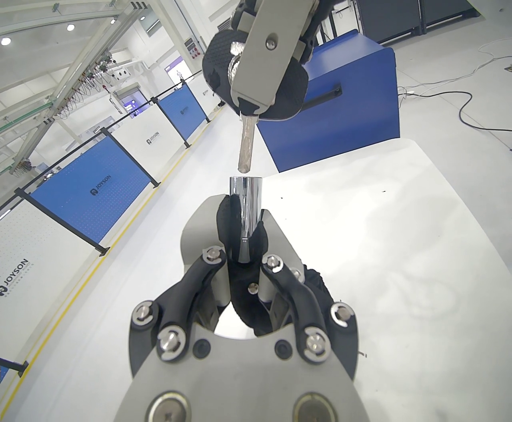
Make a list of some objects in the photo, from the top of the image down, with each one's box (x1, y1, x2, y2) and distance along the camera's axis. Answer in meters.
1. white partition panel: [187, 73, 221, 115], 5.461 m
2. blue partition panel: [158, 84, 206, 140], 4.501 m
3. white partition panel: [113, 105, 184, 177], 3.644 m
4. blue partition panel: [32, 137, 150, 243], 2.600 m

